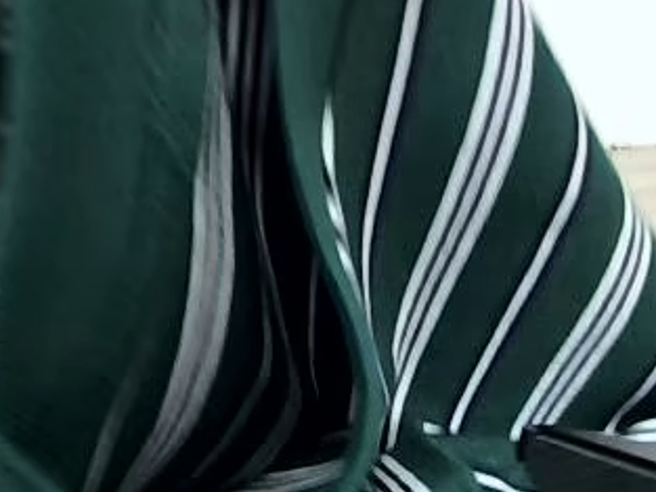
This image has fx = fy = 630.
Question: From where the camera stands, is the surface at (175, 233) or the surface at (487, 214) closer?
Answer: The surface at (175, 233).

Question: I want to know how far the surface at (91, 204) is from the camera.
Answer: ~105 millimetres.

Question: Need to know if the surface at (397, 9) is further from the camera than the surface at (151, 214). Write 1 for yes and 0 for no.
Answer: 1

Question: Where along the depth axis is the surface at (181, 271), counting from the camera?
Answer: ~118 millimetres.

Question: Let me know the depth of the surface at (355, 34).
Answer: ~137 millimetres.

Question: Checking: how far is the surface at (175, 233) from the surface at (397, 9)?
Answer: ~62 millimetres.

